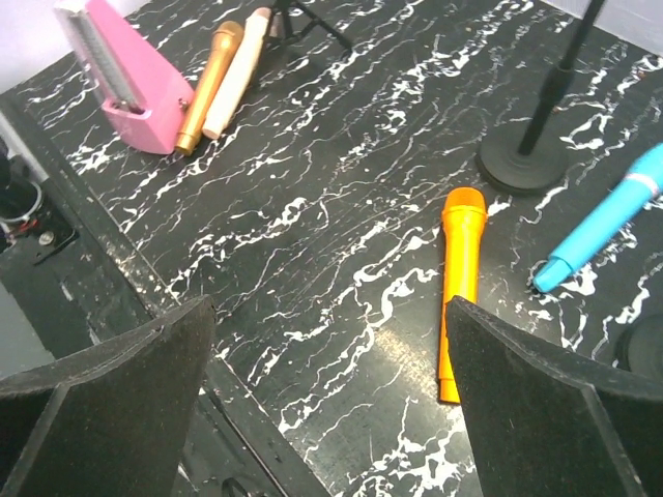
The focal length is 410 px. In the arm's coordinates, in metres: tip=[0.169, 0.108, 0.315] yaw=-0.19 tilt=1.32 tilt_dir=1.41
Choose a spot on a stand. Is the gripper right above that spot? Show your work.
Stand: at (519, 166)
Spot straight below the gripper: (364, 398)
Gap right in the picture ≈ 0.199 m
Gap up in the picture ≈ 0.262 m
Picture right, in the arm's axes = (cos(yaw), sin(yaw)) = (cos(-0.19), sin(-0.19)) = (0.982, -0.189)
Picture up, in the arm's axes = (-sin(yaw), cos(yaw)) = (0.189, 0.982)
Move = gap right · picture right + gap up · picture up = 0.199 · (0.982, -0.189) + 0.262 · (0.189, 0.982) = (0.245, 0.220) m
Target = tip + move = (0.169, 0.108) + (0.245, 0.220) = (0.414, 0.328) m
Length of the move = √(0.245² + 0.220²) = 0.329 m
Lined up (within 0.02 m)? 0.329 ≥ 0.02, so no
